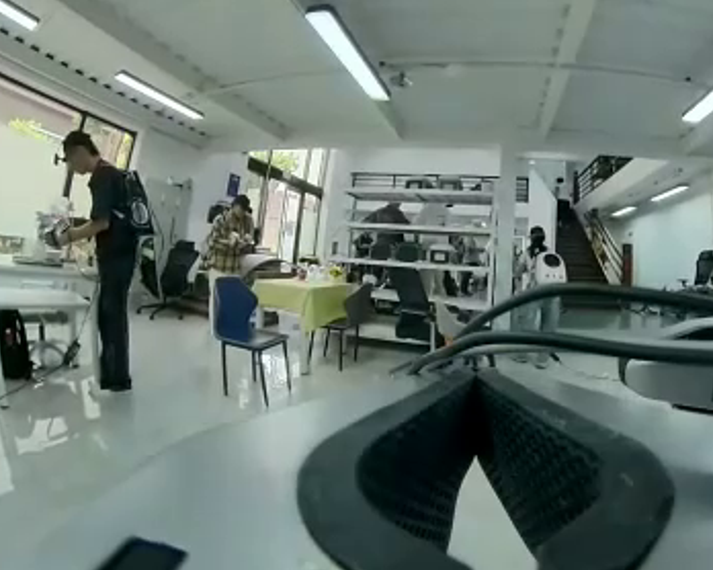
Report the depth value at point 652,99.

1.74 metres

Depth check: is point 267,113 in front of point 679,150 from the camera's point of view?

no

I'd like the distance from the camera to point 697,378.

0.10 metres

